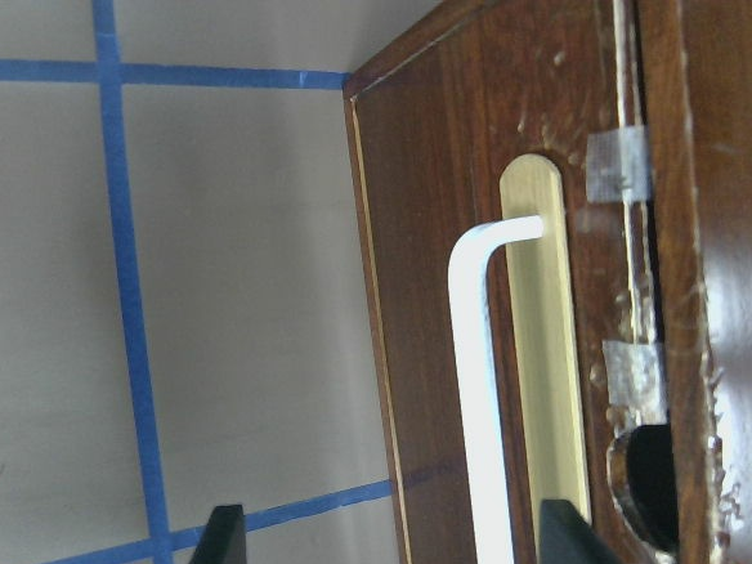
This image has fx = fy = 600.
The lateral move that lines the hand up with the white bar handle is 29 millimetres right.
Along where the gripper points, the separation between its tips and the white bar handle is 41 millimetres.
